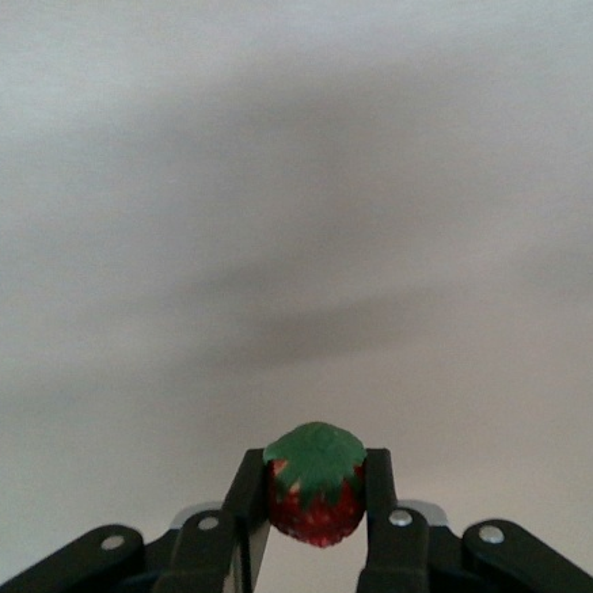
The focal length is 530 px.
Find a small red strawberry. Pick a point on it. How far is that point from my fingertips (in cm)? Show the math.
Where the fingertips would meet: pixel (317, 475), depth ~ 16.4 cm
Small red strawberry: pixel (316, 462), depth ~ 14.1 cm
Forward = object depth - fingertip depth = 14.1 - 16.4 = -2.3 cm
Right of the fingertips ~ 0.1 cm
Down from the fingertips ~ -1.2 cm
Total distance = sqrt(forward**2 + right**2 + down**2) = sqrt((-2.3)**2 + 0.1**2 + (-1.2)**2) = 2.6 cm
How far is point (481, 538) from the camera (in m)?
0.107
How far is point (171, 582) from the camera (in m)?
0.090
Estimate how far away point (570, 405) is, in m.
0.295
